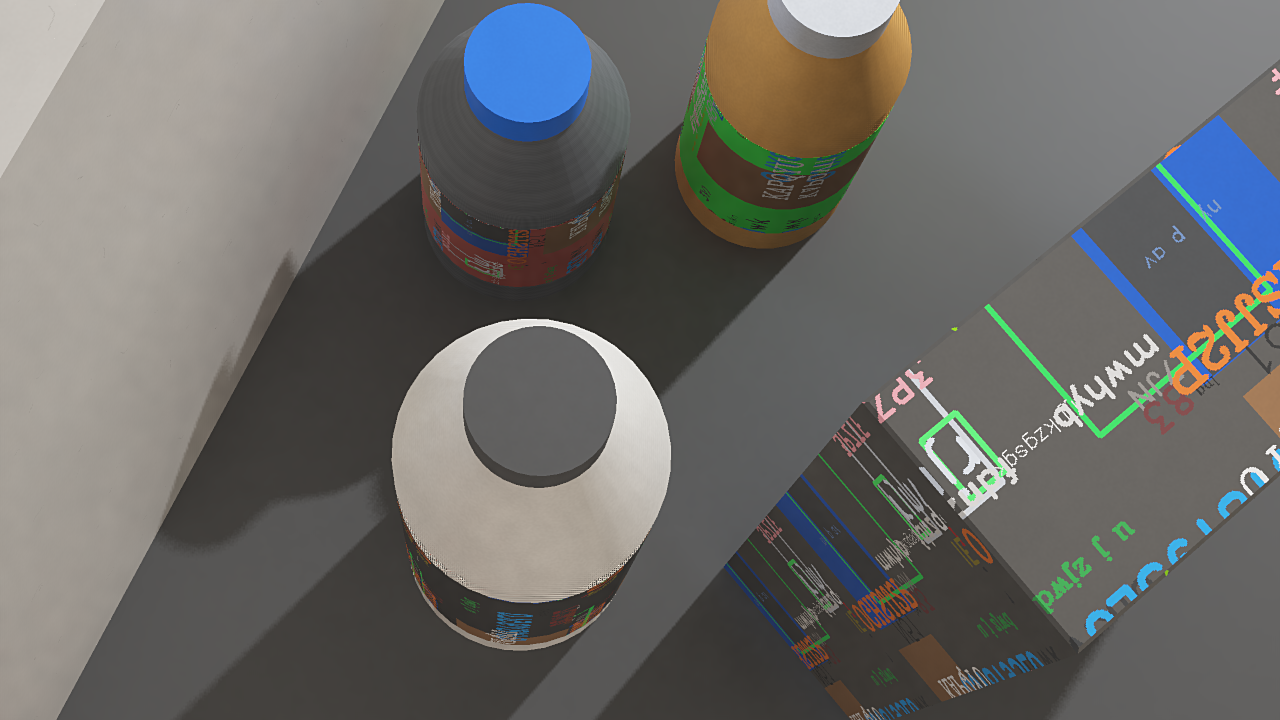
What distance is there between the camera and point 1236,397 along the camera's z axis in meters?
0.375

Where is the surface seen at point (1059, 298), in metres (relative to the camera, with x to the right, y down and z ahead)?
(0.077, -0.011, 0.376)

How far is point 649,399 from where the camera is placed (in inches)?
17.76

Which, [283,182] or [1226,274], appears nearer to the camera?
[1226,274]

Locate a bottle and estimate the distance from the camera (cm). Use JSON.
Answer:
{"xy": [527, 479], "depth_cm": 40.1}

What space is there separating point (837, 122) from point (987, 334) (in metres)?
0.141

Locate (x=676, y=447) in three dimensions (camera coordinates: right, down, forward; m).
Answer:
(0.010, 0.025, 0.580)

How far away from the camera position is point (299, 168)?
1.731ft

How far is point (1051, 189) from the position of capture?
60.7 cm

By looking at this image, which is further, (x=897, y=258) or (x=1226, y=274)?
(x=897, y=258)

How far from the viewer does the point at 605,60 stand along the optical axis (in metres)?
0.518

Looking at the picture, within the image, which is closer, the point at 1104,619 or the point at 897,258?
the point at 1104,619

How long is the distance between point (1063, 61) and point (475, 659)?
0.818 ft

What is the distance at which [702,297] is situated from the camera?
59.1cm

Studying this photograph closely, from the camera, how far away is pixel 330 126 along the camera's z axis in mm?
540

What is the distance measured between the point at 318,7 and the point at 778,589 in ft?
0.615

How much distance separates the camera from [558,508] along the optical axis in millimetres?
423

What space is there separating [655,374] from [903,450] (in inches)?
8.69
